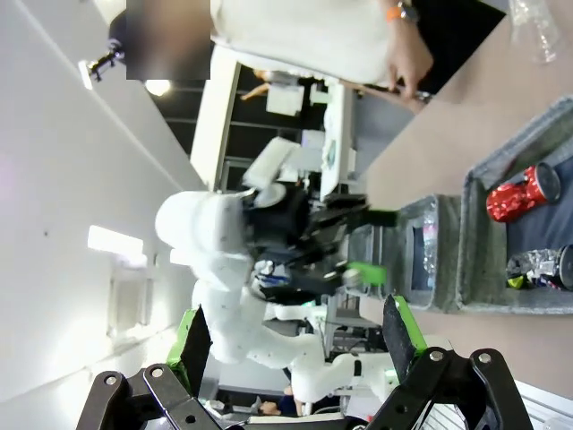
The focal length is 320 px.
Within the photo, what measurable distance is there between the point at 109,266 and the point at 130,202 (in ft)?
2.28

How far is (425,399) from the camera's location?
8.0 cm

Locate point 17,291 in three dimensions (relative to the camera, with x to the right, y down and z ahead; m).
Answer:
(-1.513, 0.378, 1.387)

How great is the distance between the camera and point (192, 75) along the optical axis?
2.016ft

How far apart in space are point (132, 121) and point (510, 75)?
122.19 inches

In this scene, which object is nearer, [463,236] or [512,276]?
[512,276]

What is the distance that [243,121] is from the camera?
21.669 ft

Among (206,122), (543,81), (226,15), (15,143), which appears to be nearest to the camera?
(543,81)

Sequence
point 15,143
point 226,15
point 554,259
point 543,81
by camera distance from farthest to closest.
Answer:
1. point 15,143
2. point 226,15
3. point 543,81
4. point 554,259

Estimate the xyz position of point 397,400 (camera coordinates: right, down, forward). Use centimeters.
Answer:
(3.2, 5.0, 8.1)

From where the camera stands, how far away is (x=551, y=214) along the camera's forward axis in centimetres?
33.1

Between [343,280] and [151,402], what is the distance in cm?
26.7

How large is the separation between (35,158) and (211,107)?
207.95 inches

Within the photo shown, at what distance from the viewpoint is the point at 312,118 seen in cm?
620.5

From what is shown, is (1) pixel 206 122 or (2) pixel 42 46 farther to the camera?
(1) pixel 206 122

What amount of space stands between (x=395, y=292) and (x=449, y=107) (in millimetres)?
473

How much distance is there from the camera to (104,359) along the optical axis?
2.33 meters

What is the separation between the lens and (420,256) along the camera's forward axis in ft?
2.42

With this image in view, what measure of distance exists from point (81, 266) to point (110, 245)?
0.48 m

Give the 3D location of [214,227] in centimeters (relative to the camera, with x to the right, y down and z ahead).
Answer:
(-8.0, 0.4, 36.9)

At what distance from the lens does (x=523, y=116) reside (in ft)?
1.30

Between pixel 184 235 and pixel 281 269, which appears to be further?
pixel 184 235

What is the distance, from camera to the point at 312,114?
6.19m
